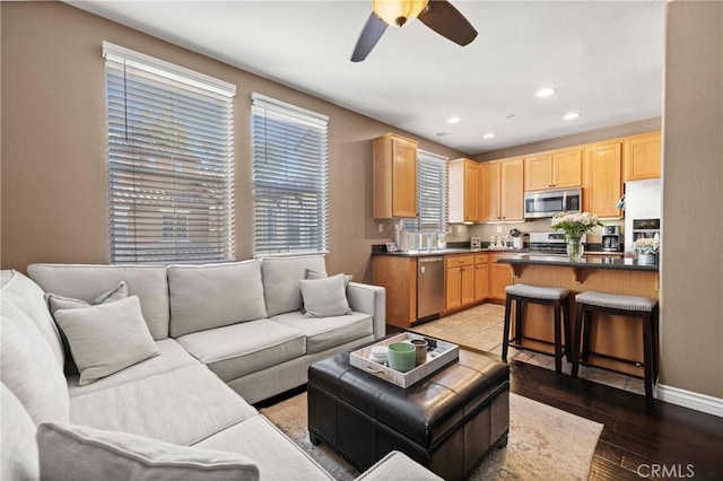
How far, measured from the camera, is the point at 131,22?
7.86 ft

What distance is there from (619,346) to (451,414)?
214 centimetres

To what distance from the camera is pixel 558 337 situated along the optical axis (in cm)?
262

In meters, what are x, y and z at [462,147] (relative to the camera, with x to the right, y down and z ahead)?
(1.84, -1.69, 5.84)

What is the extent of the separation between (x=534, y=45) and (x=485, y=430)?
2.89 m

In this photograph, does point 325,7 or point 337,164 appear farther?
point 337,164

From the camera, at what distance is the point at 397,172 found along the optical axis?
4238 mm

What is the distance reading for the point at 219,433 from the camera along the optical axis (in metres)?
1.21

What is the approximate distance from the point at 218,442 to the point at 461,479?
105 cm

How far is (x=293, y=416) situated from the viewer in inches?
81.4

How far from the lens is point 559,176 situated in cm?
497

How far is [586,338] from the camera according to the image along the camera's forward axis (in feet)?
8.95

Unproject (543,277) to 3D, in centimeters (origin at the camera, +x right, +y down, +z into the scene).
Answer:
(173, 35, 306)

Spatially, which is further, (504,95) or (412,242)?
(412,242)

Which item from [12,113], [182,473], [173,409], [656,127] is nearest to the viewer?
[182,473]

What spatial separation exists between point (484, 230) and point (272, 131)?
4.49m

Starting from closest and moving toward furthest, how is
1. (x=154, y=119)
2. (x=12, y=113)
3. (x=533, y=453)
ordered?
1. (x=533, y=453)
2. (x=12, y=113)
3. (x=154, y=119)

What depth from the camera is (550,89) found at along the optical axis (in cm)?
348

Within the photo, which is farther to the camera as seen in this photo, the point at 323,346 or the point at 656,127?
the point at 656,127

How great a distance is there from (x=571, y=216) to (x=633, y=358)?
4.06 feet

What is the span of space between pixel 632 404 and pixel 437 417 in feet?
5.86

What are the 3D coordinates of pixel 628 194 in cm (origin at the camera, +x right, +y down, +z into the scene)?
(343, -59, 413)

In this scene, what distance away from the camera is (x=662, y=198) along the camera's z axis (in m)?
2.25
